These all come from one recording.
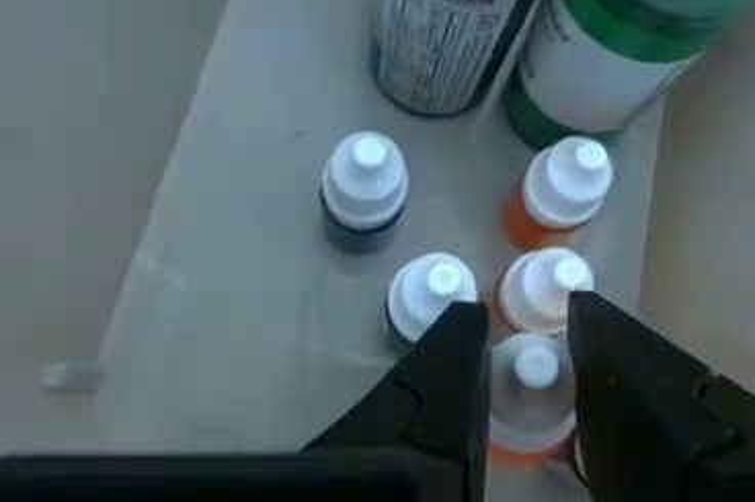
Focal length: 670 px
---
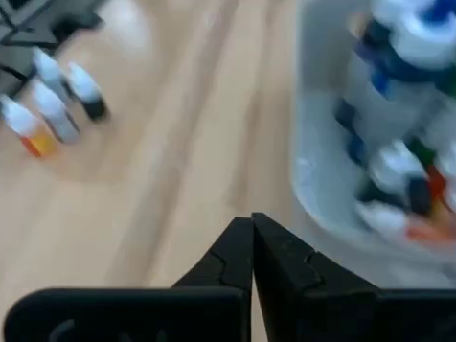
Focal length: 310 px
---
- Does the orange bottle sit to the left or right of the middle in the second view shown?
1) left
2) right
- 1)
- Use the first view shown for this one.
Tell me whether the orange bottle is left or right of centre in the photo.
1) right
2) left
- 1)
